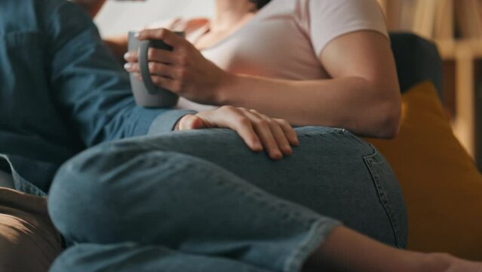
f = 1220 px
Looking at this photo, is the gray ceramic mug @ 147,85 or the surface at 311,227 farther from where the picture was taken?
gray ceramic mug @ 147,85
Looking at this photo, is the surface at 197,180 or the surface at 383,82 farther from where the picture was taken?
surface at 383,82
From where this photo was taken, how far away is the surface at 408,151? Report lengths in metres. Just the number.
1.66
